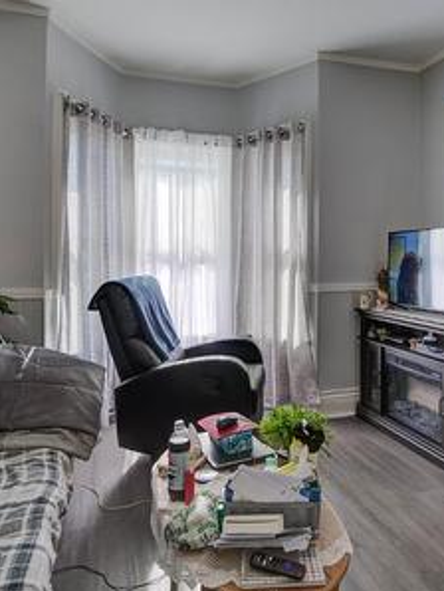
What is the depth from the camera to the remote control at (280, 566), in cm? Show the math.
Opposite edges: (248, 559), (306, 571)
Physical size across the line of sight ≈ 14.1 cm
Size in the image = sqrt((306 - 248)^2 + (571 - 559)^2) = 59 px
Focal length ≈ 520 px
Distance = focal length * physical size / size in the image = 520 * 14.1 / 59 = 124.3 cm
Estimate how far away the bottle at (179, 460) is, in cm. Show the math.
Opposite edges: (180, 419), (175, 501)
Physical size across the line of sight ≈ 25.0 cm
Size in the image = sqrt((180 - 175)^2 + (501 - 419)^2) = 82 px
Distance = focal length * physical size / size in the image = 520 * 25.0 / 82 = 158.5 cm
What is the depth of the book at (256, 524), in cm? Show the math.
Opposite edges: (222, 525), (284, 525)
Physical size across the line of sight ≈ 15.4 cm
Size in the image = 284 - 222 = 62 px
Distance = focal length * physical size / size in the image = 520 * 15.4 / 62 = 129.2 cm
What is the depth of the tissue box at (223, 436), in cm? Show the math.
Opposite edges: (197, 425), (255, 425)
Physical size across the line of sight ≈ 19.8 cm
Size in the image = 255 - 197 = 58 px
Distance = focal length * physical size / size in the image = 520 * 19.8 / 58 = 177.5 cm
